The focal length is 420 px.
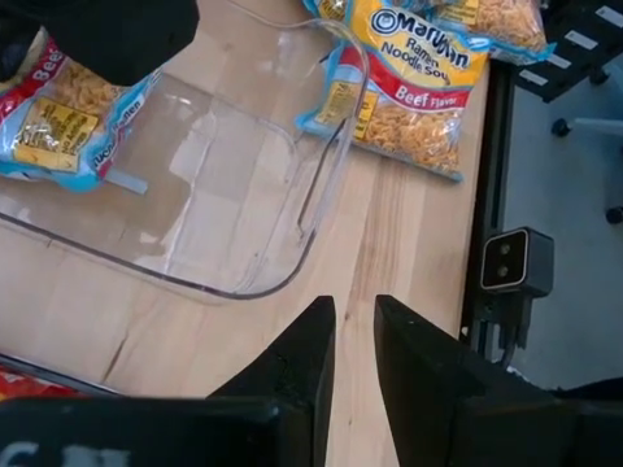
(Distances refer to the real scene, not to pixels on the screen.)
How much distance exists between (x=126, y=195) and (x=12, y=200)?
2.64 inches

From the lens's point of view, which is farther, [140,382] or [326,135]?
[326,135]

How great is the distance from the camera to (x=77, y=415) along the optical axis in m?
0.035

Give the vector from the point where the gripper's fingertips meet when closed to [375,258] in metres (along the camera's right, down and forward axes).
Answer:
(0.040, 0.000, 0.218)

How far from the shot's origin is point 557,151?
5.426 feet

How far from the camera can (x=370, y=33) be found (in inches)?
12.34

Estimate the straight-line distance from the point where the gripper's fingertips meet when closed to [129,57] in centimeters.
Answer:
14.2

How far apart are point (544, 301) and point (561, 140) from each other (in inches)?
27.37

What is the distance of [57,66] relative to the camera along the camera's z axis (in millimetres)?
243

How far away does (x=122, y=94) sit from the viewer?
0.827 ft

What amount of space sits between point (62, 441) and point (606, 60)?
2.533 ft

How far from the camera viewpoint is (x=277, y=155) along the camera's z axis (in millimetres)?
327

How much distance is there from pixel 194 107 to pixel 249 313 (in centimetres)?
16.0

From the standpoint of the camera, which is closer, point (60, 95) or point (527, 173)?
point (60, 95)

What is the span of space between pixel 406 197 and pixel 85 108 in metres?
0.241

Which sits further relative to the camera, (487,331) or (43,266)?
(487,331)

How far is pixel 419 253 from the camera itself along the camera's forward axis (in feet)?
1.119

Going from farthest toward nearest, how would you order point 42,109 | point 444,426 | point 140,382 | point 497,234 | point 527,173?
point 527,173, point 497,234, point 140,382, point 42,109, point 444,426

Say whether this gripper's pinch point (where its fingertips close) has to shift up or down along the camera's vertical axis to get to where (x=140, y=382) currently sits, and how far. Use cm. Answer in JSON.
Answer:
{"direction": "down", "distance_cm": 7.1}

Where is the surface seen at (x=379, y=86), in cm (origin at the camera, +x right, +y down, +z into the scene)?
(5.1, -11.1, 31.6)

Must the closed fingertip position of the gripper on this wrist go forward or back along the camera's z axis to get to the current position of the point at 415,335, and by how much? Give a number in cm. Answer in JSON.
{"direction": "back", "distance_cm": 2.9}

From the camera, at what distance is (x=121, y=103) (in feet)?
0.826

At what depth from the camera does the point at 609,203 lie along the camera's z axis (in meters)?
1.659

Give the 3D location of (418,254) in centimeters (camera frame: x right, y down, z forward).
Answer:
(8.7, 1.7, 34.0)

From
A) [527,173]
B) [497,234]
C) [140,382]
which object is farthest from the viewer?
[527,173]

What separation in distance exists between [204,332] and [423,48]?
261 millimetres

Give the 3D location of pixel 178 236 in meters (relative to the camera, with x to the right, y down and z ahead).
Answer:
(-0.091, 0.002, 0.287)
